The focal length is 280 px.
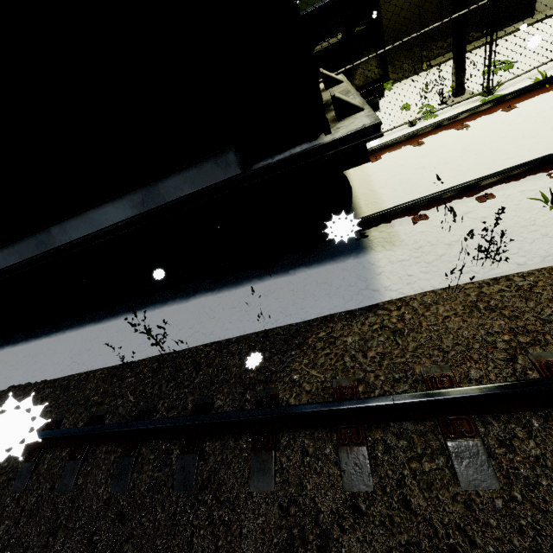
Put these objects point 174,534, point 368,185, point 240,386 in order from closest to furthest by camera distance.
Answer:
point 174,534 → point 240,386 → point 368,185

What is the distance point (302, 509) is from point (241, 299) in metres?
2.35

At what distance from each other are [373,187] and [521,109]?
260 centimetres

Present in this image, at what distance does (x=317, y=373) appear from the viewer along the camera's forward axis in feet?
8.39

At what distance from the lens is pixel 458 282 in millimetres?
2820

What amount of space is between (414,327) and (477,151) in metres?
3.16

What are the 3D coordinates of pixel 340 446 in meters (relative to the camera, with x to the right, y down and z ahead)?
(0.47, 1.25, 2.04)

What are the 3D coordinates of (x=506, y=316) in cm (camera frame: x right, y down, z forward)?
(193, 34, 231)

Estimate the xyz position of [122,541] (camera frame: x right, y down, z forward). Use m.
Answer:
(-1.23, 2.11, 2.21)

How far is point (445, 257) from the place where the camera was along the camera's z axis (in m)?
2.96

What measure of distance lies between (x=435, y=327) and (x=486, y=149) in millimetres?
3137

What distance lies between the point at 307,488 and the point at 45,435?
2.98m

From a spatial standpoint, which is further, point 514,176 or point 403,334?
point 514,176

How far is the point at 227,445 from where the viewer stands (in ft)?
7.90

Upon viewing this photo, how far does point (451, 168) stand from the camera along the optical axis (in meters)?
3.95

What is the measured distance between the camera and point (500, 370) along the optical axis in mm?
2012

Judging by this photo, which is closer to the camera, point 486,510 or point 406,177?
point 486,510

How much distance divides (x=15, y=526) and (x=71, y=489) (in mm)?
606

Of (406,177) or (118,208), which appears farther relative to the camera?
(406,177)

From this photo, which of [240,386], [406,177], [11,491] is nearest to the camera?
[240,386]

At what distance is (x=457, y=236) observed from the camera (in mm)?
3045

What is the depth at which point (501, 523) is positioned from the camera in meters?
1.52

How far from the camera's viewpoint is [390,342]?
254 centimetres
